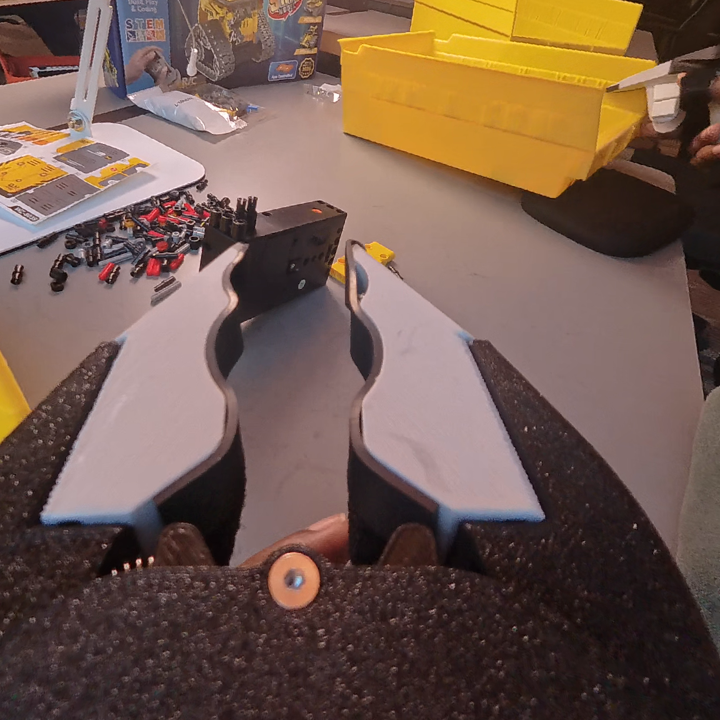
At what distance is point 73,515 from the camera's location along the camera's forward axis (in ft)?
0.203

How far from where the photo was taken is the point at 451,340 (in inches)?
3.92

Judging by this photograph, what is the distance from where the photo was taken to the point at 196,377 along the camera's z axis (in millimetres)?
84

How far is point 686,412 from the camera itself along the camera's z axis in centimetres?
30.6

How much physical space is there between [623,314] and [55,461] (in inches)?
15.36

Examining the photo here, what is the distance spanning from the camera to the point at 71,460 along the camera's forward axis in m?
0.068

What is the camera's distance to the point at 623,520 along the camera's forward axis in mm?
72

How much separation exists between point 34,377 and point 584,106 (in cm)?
46.4

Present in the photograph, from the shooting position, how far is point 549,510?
7.1 cm

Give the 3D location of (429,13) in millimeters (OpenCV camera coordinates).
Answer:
(114, -579, 688)

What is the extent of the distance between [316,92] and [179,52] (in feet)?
0.680

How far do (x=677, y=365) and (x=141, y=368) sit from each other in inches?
14.06

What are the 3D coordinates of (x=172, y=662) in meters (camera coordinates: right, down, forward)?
(-0.020, 0.030, 0.048)

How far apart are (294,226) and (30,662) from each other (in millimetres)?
224

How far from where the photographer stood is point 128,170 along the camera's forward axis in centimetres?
35.6

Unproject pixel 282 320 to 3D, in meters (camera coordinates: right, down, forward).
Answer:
(-0.052, -0.028, 0.287)

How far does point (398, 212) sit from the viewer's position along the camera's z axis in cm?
41.6
